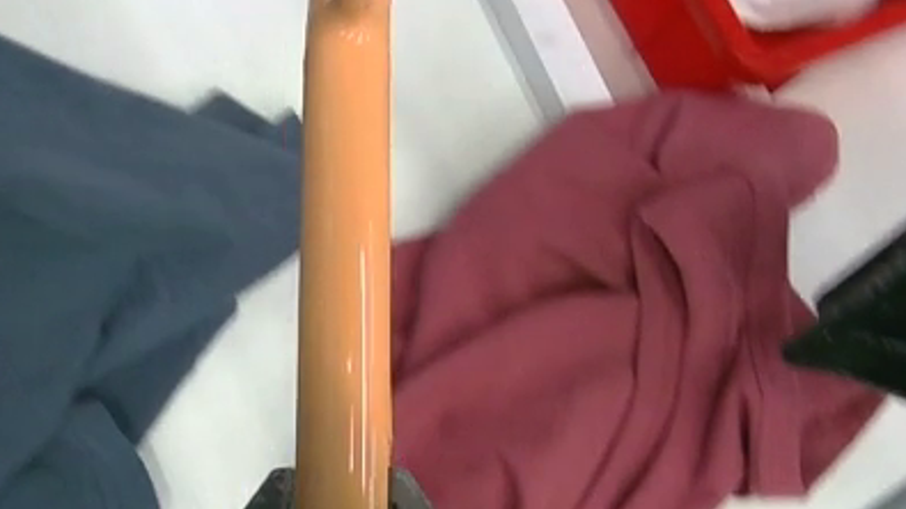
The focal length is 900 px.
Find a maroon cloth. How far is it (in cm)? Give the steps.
Position in the image: (595, 388)
Opposite edges: (529, 150), (734, 495)
Size in the image = sqrt((734 - 529)^2 + (495 - 150)^2) = 401 px
Physical size ≈ 19.5 cm
Depth = focal length * physical size / size in the image = 900 * 19.5 / 401 = 43.8 cm
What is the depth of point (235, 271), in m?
0.406
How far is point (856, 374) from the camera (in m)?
0.364
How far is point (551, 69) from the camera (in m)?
0.469
